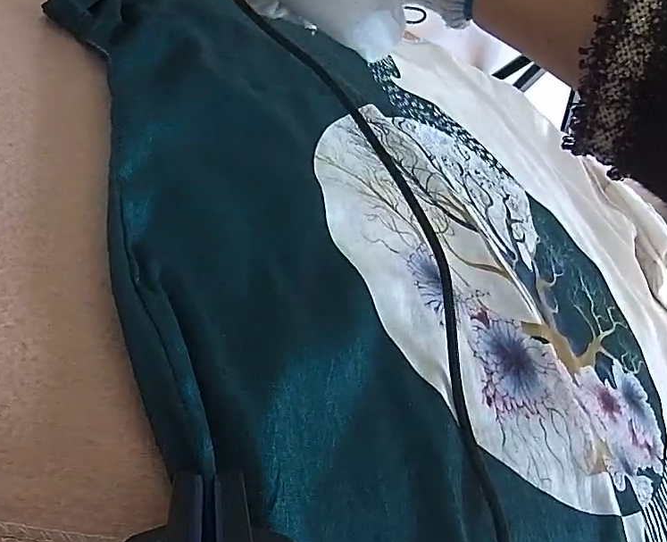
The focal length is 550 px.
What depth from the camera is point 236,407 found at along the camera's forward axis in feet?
0.45

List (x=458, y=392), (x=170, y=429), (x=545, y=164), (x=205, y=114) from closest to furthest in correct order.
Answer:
(x=170, y=429)
(x=458, y=392)
(x=205, y=114)
(x=545, y=164)

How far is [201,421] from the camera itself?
0.13 metres

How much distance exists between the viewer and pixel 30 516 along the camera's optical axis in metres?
0.10

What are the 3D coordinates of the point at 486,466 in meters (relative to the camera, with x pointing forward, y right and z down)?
(0.183, 0.057, 0.067)

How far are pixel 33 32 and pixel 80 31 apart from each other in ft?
0.08

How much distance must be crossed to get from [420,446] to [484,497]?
0.108 ft

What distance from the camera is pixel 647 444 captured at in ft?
0.92

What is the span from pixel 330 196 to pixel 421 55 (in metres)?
0.37

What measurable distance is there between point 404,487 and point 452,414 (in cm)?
4.3

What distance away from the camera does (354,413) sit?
0.535ft

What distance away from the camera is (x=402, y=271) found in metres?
0.23

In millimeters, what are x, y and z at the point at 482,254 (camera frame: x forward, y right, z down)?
(282, 79, -10)

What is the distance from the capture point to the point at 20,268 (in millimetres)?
139

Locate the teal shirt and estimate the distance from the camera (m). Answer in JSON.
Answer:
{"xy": [291, 306], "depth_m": 0.176}

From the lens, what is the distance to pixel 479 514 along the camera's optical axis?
0.17 metres

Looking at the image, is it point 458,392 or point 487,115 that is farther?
point 487,115

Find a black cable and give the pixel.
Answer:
(450, 305)

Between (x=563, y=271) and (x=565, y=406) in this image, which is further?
(x=563, y=271)
